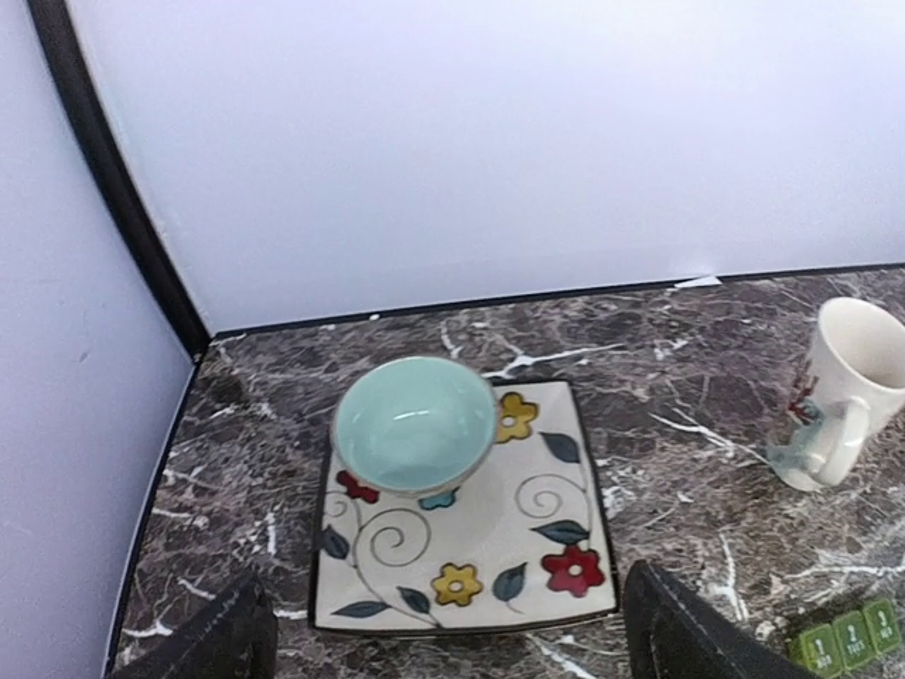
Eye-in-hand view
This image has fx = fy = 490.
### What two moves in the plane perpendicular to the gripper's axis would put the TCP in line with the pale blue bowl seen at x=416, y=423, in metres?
0.022 m left and 0.120 m down

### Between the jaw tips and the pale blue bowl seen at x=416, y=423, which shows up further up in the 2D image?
the pale blue bowl seen at x=416, y=423

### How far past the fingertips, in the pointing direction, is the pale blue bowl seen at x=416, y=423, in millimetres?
~249 mm

